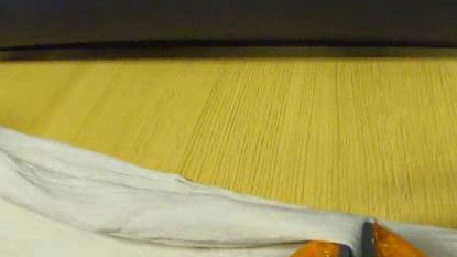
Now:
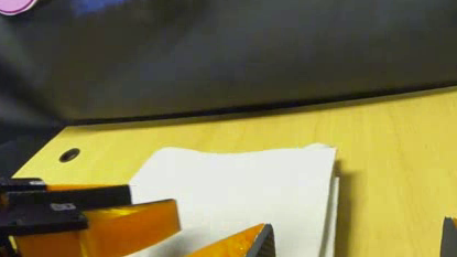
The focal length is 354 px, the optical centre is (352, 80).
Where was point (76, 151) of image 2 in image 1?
out of view
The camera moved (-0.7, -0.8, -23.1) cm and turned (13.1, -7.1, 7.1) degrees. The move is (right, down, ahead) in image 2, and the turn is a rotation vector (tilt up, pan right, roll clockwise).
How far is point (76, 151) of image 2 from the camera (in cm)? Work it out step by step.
In image 1: out of view, so can't triangulate
Depth by eye ≈ 56.4 cm
